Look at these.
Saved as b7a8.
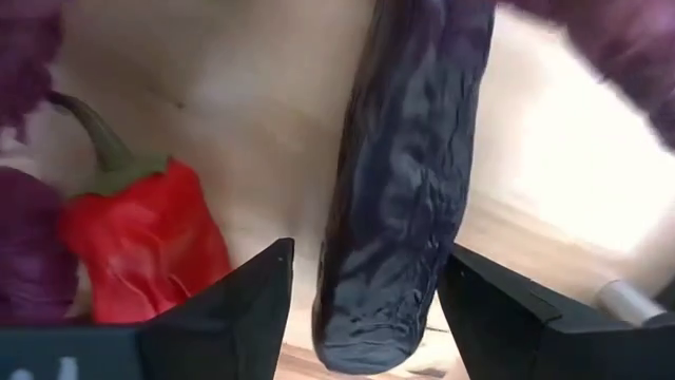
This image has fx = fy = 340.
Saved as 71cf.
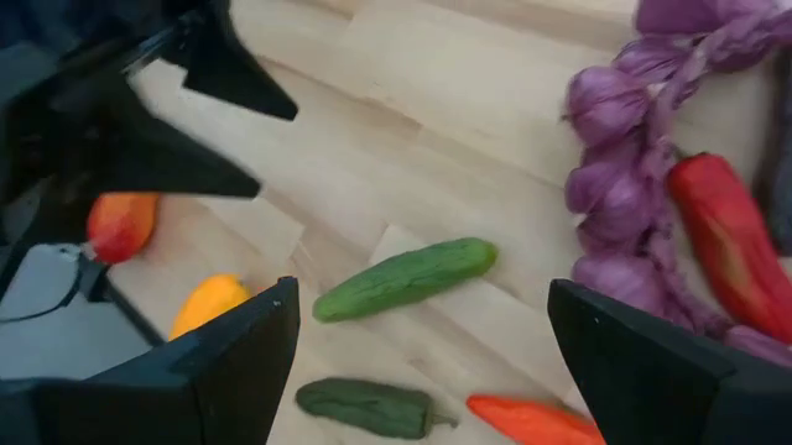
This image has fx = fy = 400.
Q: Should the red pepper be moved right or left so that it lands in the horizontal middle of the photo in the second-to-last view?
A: right
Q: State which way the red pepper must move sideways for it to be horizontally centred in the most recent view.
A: left
